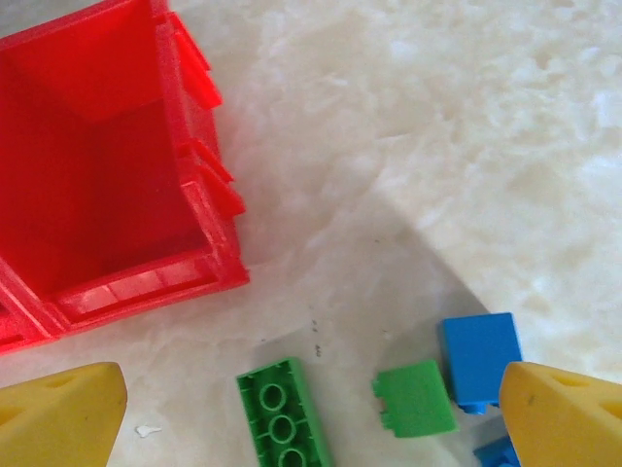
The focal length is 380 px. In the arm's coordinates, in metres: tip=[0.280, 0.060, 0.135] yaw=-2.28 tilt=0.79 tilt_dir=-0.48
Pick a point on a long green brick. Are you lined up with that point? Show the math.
Long green brick: pixel (283, 418)
Going straight down, the gripper lands at: (362, 371)
Error right in the picture ≈ -0.040 m
Error up in the picture ≈ -0.024 m
Picture right, in the arm's axes = (cos(yaw), sin(yaw)) = (cos(-2.28), sin(-2.28)) = (-0.651, -0.759)
Picture up, in the arm's axes = (-sin(yaw), cos(yaw)) = (0.759, -0.651)
Move = error right × picture right + error up × picture up = -0.040 × (-0.651, -0.759) + (-0.024) × (0.759, -0.651) = (0.008, 0.046) m
Goal = tip + move = (0.280, 0.060) + (0.008, 0.046) = (0.288, 0.106) m
Distance to move = √(0.008² + 0.046²) = 0.047 m
Lined up (within 0.02 m)? 0.047 ≥ 0.02, so no
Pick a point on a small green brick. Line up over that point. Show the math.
Small green brick: pixel (416, 397)
Going straight down, the gripper lands at: (362, 371)
Error right in the picture ≈ 0.028 m
Error up in the picture ≈ -0.011 m
Picture right, in the arm's axes = (cos(yaw), sin(yaw)) = (cos(-2.28), sin(-2.28)) = (-0.651, -0.759)
Picture up, in the arm's axes = (-sin(yaw), cos(yaw)) = (0.759, -0.651)
Move = error right × picture right + error up × picture up = 0.028 × (-0.651, -0.759) + (-0.011) × (0.759, -0.651) = (-0.027, -0.014) m
Goal = tip + move = (0.280, 0.060) + (-0.027, -0.014) = (0.253, 0.046) m
Distance to move = √((-0.027)² + (-0.014)²) = 0.030 m
Already lined up (within 0.02 m)? 0.030 ≥ 0.02, so no
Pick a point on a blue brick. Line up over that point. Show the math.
Blue brick: pixel (478, 358)
Going straight down, the gripper lands at: (362, 371)
Error right in the picture ≈ 0.057 m
Error up in the picture ≈ 0.006 m
Picture right, in the arm's axes = (cos(yaw), sin(yaw)) = (cos(-2.28), sin(-2.28)) = (-0.651, -0.759)
Picture up, in the arm's axes = (-sin(yaw), cos(yaw)) = (0.759, -0.651)
Move = error right × picture right + error up × picture up = 0.057 × (-0.651, -0.759) + 0.006 × (0.759, -0.651) = (-0.033, -0.047) m
Goal = tip + move = (0.280, 0.060) + (-0.033, -0.047) = (0.247, 0.013) m
Distance to move = √((-0.033)² + (-0.047)²) = 0.057 m
Already lined up (within 0.02 m)? 0.057 ≥ 0.02, so no
